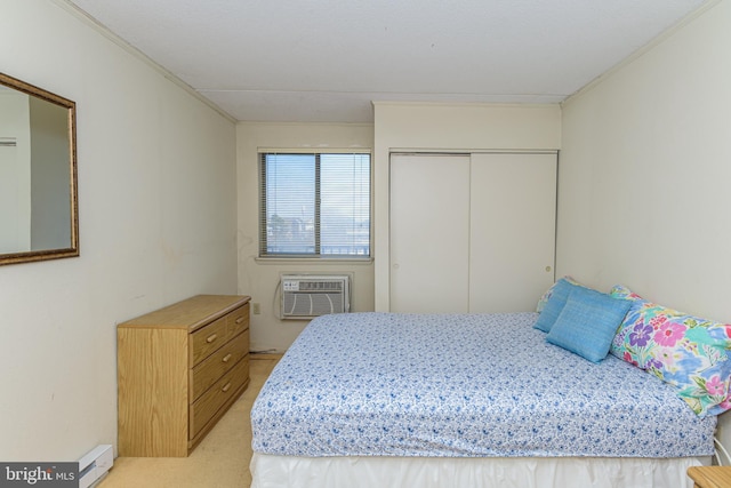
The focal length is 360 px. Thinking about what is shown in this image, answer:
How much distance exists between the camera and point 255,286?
3.80 metres

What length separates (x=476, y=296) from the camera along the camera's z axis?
3.26 metres

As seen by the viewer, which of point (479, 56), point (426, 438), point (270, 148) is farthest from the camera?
point (270, 148)

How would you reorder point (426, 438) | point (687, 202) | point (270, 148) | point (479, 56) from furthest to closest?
point (270, 148)
point (479, 56)
point (687, 202)
point (426, 438)

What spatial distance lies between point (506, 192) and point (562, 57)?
1203 mm

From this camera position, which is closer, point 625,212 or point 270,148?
point 625,212

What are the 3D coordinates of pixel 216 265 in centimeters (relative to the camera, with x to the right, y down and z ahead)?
(-138, 20, 328)

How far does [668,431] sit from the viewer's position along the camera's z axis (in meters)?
1.48

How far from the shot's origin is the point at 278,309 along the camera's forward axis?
3.78 meters

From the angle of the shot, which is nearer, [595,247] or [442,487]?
[442,487]

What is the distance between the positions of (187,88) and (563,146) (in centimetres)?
311

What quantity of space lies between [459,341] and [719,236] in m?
1.35

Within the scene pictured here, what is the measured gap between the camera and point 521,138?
3.12m

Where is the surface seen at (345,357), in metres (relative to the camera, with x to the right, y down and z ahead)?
(-0.11, 0.62, 1.94)

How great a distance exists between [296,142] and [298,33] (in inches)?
71.3

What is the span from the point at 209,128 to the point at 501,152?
8.57 feet

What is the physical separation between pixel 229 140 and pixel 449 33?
2453 mm

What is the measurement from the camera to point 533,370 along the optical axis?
1762mm

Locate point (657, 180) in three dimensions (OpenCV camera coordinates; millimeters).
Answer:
(1647, -361, 2004)

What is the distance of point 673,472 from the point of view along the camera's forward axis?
153 centimetres

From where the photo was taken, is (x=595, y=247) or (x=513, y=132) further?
(x=513, y=132)

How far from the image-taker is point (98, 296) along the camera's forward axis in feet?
6.24

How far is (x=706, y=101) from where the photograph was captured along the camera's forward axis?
1.71 metres
